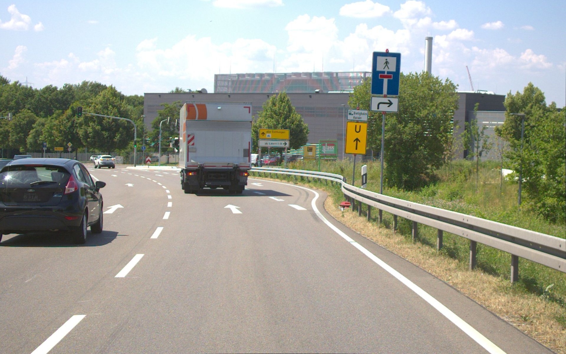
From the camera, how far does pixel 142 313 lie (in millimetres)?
9757

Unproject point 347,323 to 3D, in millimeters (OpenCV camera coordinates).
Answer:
(621, 1387, 9427)

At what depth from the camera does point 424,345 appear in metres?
8.17

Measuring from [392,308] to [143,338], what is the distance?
2859mm

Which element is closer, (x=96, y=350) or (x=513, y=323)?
(x=96, y=350)

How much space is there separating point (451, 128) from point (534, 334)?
54.1 m

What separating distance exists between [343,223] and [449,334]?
14.3 m

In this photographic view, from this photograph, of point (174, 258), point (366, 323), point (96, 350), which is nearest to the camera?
point (96, 350)

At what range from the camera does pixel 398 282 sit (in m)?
12.3

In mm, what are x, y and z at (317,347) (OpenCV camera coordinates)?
(292, 1390, 8146)

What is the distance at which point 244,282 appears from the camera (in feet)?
40.1

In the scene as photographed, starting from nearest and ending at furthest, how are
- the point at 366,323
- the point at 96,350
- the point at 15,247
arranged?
the point at 96,350
the point at 366,323
the point at 15,247

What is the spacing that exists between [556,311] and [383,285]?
2.62 meters

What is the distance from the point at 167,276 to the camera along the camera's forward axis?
12.8 m

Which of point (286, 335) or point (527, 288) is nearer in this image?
point (286, 335)

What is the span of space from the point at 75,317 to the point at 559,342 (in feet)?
14.7

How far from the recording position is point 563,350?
812cm

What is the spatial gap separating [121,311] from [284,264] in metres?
4.54

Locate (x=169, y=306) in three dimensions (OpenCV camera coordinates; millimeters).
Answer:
(-1150, 1356, 10393)

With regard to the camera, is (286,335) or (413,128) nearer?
(286,335)

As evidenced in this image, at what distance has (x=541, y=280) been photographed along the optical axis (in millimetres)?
11404

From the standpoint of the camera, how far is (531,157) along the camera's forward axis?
1658 inches

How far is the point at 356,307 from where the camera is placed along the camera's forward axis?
1021cm
